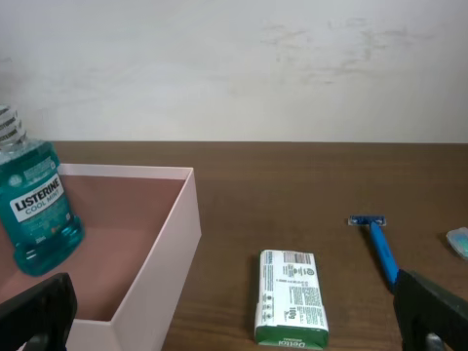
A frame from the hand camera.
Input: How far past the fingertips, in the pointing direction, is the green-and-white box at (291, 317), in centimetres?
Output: 10.7cm
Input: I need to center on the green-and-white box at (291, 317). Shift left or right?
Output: right
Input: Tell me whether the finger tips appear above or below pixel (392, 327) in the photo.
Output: above
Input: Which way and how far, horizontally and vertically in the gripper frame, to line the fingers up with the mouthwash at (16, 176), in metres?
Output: left: 0.192m and down: 0.049m
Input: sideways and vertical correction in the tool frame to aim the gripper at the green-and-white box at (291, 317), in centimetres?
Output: right: 5.0cm and down: 13.4cm
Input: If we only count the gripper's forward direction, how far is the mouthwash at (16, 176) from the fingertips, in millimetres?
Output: 185mm
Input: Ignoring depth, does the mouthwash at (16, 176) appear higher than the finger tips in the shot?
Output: yes
